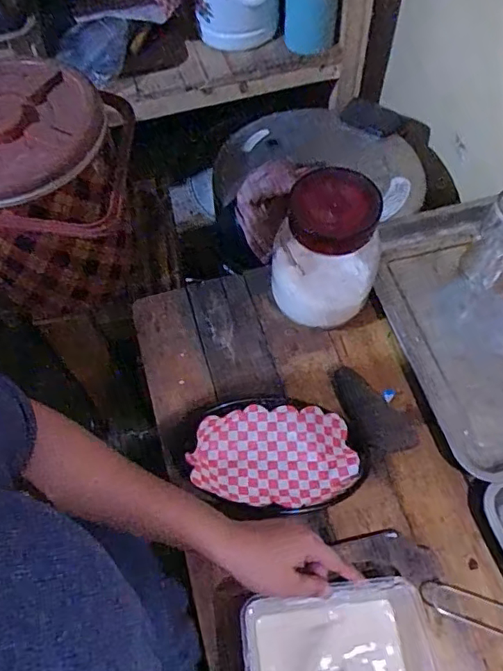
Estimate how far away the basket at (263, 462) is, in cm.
64.2
